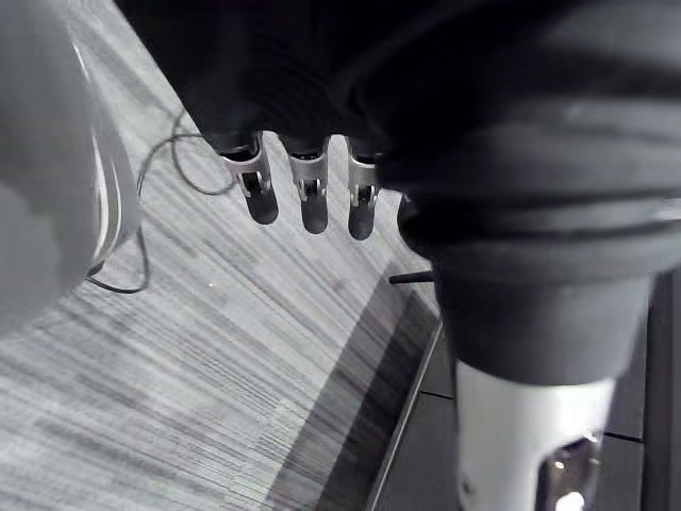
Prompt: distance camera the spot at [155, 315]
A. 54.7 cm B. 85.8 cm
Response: A

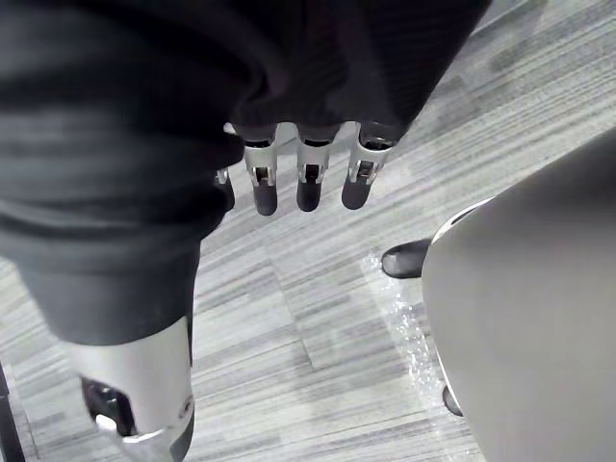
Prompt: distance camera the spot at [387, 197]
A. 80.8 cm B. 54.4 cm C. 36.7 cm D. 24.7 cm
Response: B

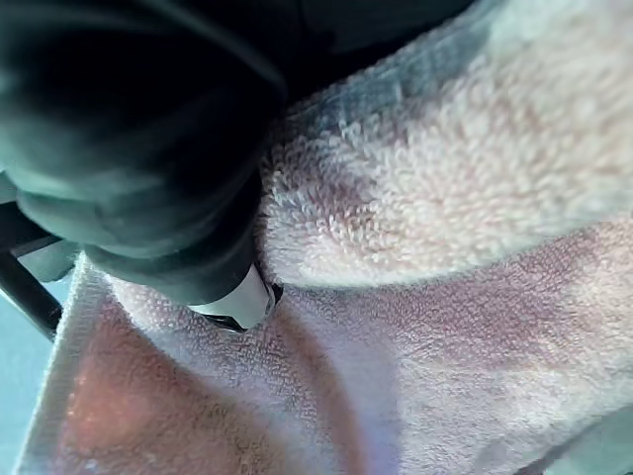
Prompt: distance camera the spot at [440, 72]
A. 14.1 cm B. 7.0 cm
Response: B

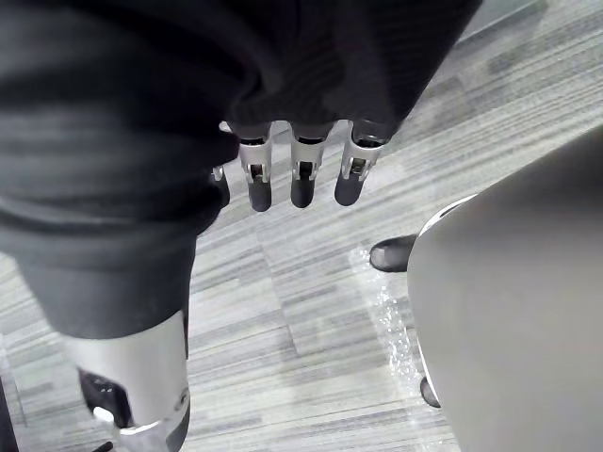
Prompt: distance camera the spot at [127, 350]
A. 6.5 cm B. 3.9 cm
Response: A

